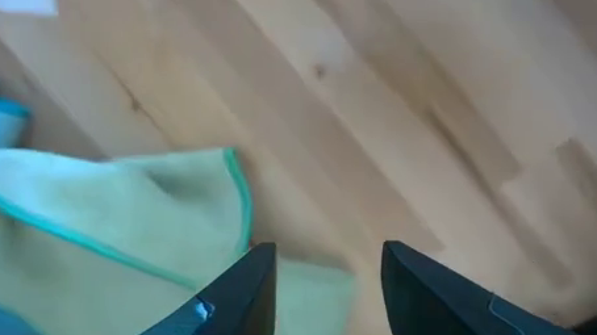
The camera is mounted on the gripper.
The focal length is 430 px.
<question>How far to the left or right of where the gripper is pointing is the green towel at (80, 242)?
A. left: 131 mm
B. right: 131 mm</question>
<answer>A</answer>
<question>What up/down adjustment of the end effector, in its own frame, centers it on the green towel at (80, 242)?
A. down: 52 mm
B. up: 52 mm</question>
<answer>A</answer>
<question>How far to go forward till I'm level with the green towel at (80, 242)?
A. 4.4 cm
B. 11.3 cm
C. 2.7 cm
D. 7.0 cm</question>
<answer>B</answer>
